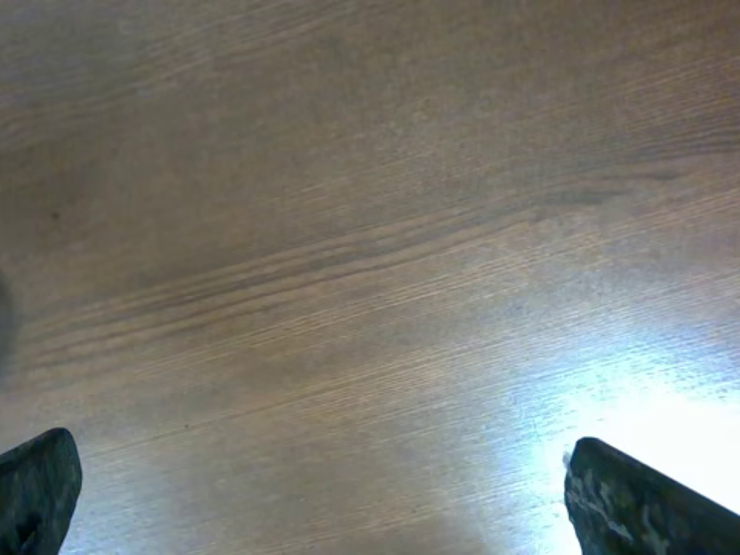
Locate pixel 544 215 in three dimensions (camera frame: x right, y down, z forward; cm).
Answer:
(12.1, -4.3, 35.9)

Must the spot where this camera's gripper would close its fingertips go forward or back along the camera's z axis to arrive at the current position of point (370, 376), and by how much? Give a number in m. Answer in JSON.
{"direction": "forward", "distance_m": 0.261}

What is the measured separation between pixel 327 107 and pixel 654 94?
0.226 meters

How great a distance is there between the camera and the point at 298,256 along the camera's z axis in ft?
1.157

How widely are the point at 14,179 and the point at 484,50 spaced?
0.352 meters

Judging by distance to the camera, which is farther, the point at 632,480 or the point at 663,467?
the point at 663,467

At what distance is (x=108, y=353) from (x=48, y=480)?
30.0cm

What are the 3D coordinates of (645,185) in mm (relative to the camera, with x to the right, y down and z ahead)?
(189, -63, 361)

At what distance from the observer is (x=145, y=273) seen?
348 mm

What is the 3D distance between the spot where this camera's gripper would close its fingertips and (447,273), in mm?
272

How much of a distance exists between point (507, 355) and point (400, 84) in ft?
0.672

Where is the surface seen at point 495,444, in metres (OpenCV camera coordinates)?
(0.087, 0.118, 0.360)

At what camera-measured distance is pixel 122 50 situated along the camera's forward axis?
0.346 m

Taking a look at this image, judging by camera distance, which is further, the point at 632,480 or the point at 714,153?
the point at 714,153

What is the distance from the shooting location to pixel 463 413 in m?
0.358

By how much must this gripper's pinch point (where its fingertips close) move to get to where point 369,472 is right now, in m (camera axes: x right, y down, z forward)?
(0.007, 0.104, 0.262)

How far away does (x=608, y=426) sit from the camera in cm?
36.2

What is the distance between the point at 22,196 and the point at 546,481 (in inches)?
16.91

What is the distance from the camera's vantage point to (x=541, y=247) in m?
0.359

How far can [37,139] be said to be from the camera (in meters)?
0.344

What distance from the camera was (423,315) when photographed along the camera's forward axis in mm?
356

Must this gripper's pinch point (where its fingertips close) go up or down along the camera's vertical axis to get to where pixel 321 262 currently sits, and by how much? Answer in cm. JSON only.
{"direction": "up", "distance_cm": 4.5}

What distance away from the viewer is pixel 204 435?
0.352m

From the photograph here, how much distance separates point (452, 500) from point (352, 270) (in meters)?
0.177
